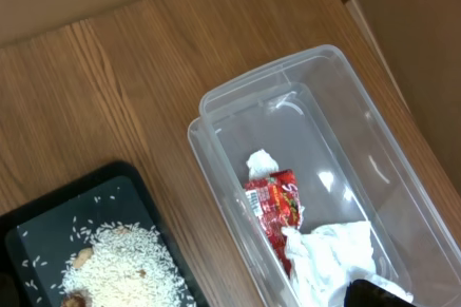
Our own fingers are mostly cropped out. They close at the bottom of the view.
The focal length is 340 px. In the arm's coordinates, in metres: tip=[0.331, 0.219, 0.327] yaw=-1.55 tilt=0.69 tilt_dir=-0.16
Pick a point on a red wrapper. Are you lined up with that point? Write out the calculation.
Red wrapper: pixel (271, 192)
Where the gripper would land if lowered straight down: (141, 259)
Gap right in the picture ~ 0.151 m
Gap up in the picture ~ 0.080 m
Picture right, in the arm's axes = (cos(yaw), sin(yaw)) = (cos(-1.55), sin(-1.55)) = (0.021, -1.000)
Picture up, in the arm's axes = (-sin(yaw), cos(yaw)) = (1.000, 0.021)
Move = gap right * picture right + gap up * picture up = 0.151 * (0.021, -1.000) + 0.080 * (1.000, 0.021) = (0.083, -0.149) m
New position = tip + move = (0.331, 0.219) + (0.083, -0.149) = (0.414, 0.070) m
Distance to move = sqrt(0.083**2 + (-0.149)**2) = 0.171 m
Lined up (within 0.02 m)? 0.171 >= 0.02, so no
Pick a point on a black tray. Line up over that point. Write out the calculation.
Black tray: pixel (30, 233)
Where the gripper would land if lowered straight down: (141, 259)
Gap right in the picture ~ -0.130 m
Gap up in the picture ~ 0.029 m
Picture right, in the arm's axes = (cos(yaw), sin(yaw)) = (cos(-1.55), sin(-1.55)) = (0.021, -1.000)
Picture up, in the arm's axes = (-sin(yaw), cos(yaw)) = (1.000, 0.021)
Move = gap right * picture right + gap up * picture up = -0.130 * (0.021, -1.000) + 0.029 * (1.000, 0.021) = (0.026, 0.131) m
New position = tip + move = (0.331, 0.219) + (0.026, 0.131) = (0.357, 0.350) m
Distance to move = sqrt(0.026**2 + 0.131**2) = 0.134 m
Already lined up (within 0.02 m)? 0.134 >= 0.02, so no
